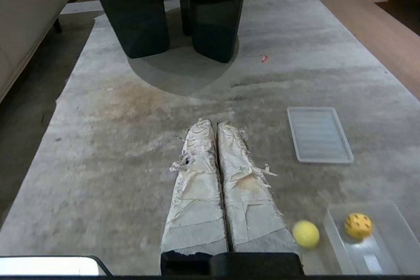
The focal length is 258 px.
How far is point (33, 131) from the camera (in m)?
1.081
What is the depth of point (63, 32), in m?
1.684
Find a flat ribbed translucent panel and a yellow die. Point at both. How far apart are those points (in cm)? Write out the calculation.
Flat ribbed translucent panel: at (319, 134), depth ≈ 94.3 cm
Yellow die: at (357, 225), depth ≈ 66.6 cm
Offset in the image plane ≈ 25.3 cm
Depth offset = 94.3 − 66.6 = 27.7 cm
Straight-line distance = √(offset in the image plane² + depth offset²) = √(25.3² + 27.7²) = 37.5 cm
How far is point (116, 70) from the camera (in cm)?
133.3
